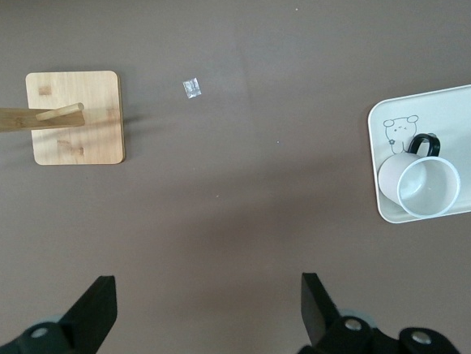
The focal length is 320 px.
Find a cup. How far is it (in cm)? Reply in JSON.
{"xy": [421, 183], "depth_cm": 55.2}
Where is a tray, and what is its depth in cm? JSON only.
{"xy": [451, 114], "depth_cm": 53.1}
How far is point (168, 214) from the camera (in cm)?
57.2
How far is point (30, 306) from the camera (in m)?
0.607
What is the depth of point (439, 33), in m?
0.513
